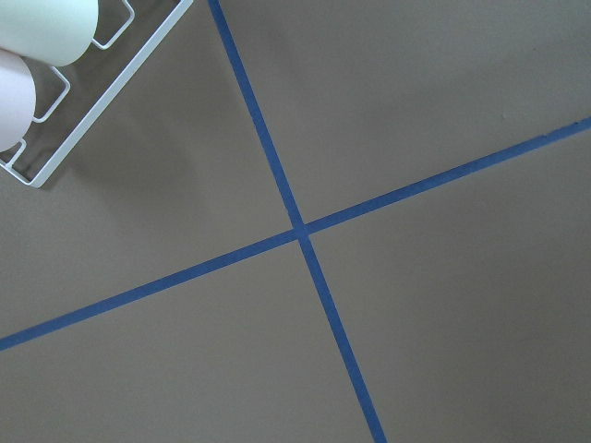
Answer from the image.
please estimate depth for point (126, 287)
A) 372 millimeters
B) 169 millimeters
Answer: A) 372 millimeters
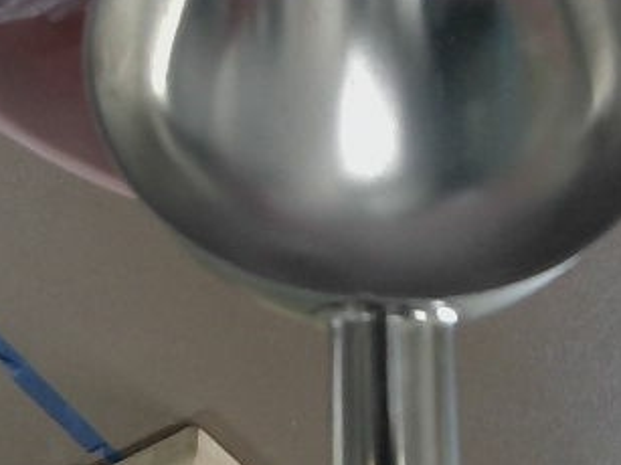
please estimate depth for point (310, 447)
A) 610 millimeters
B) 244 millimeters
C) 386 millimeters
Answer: C) 386 millimeters
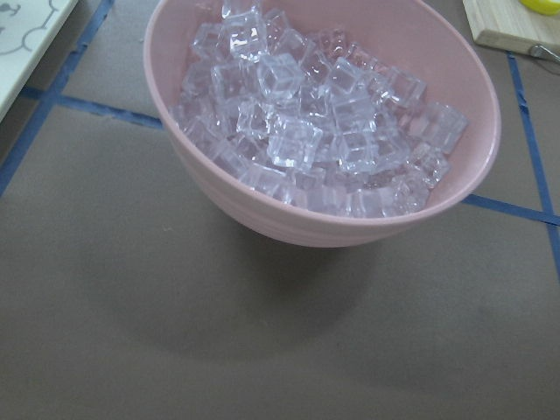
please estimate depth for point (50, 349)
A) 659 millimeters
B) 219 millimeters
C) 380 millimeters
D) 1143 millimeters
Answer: B) 219 millimeters
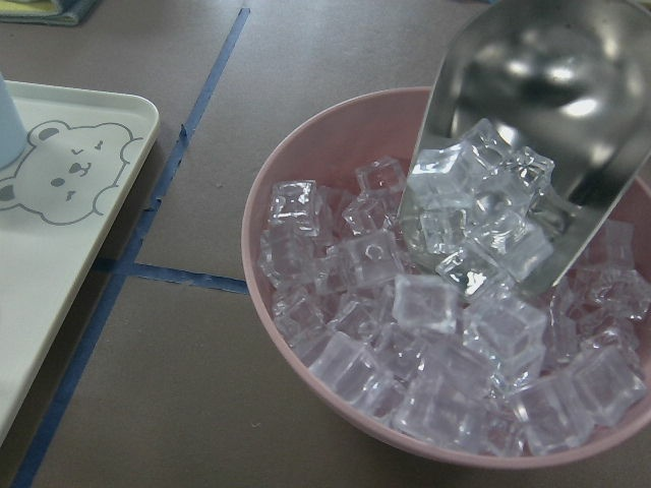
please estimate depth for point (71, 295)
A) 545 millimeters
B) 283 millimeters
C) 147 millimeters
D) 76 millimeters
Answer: B) 283 millimeters
